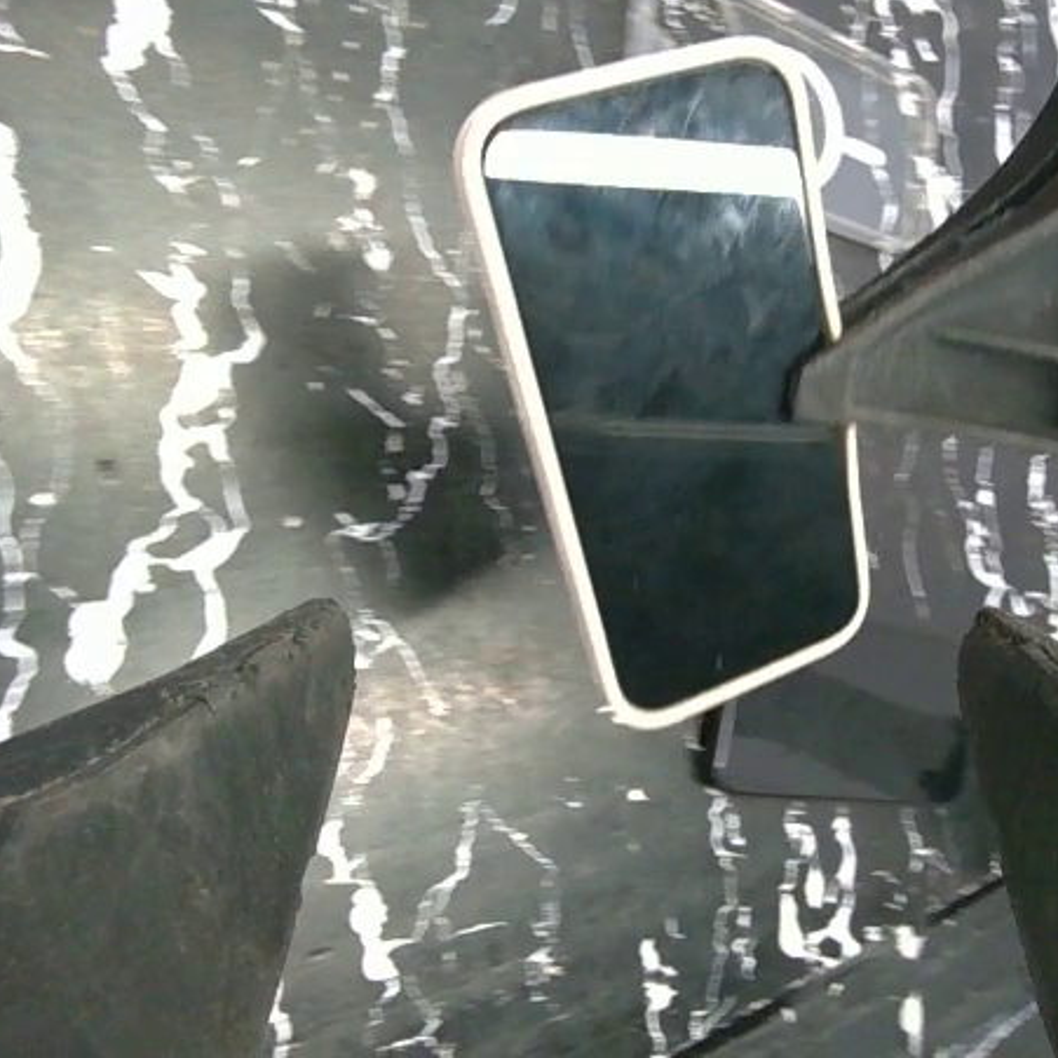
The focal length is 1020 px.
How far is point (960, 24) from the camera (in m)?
0.458
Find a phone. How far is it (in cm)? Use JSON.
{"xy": [634, 160], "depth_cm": 20.4}
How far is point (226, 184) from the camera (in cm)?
27.5
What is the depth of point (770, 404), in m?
0.234
